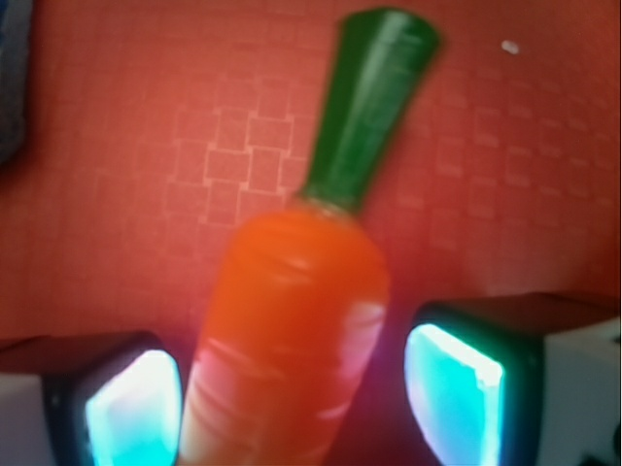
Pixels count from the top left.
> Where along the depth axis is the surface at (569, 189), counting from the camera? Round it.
approx. 7 cm
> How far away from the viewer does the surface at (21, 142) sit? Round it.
approx. 7 cm
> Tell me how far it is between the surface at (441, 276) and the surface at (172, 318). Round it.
approx. 6 cm
